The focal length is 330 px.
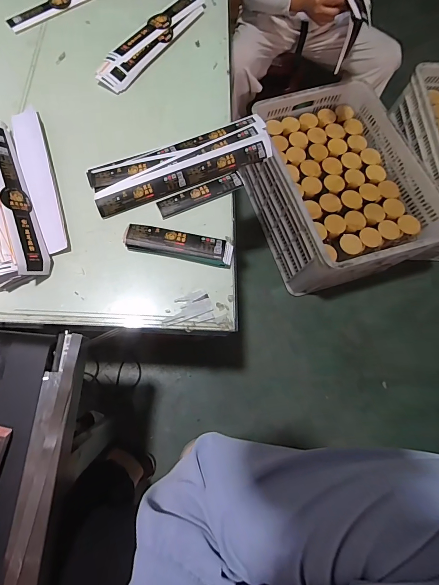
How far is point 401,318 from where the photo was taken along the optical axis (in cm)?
130.8

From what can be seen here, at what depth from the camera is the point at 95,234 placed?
1.957 feet

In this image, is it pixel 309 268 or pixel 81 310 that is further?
pixel 309 268

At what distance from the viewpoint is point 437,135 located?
1.05m

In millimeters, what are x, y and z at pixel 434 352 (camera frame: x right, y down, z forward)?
(729, 187, 1284)

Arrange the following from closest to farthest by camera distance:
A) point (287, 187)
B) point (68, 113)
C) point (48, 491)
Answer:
1. point (48, 491)
2. point (68, 113)
3. point (287, 187)

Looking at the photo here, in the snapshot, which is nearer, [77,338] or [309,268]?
[77,338]

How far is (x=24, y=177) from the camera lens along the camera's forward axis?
1.939 feet

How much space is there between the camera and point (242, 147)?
25.65 inches

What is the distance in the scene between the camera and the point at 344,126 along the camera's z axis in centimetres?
113.3

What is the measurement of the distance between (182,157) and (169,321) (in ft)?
1.07

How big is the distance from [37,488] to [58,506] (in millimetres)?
43

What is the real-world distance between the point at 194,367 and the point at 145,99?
33.05 inches

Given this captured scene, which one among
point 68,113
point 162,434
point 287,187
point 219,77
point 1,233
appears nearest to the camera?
point 1,233

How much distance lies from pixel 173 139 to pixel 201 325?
391mm

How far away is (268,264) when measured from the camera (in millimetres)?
1234

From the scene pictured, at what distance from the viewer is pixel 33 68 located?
0.66m

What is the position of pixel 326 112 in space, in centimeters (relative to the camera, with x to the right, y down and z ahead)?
(37.1, -64.3, 113.0)

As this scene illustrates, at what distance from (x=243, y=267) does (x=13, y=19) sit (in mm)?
994

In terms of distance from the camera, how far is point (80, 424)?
727mm

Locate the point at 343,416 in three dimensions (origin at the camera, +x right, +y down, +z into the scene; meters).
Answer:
(0.374, 0.373, 1.153)

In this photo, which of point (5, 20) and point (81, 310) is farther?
point (5, 20)

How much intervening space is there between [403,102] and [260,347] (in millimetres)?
1008
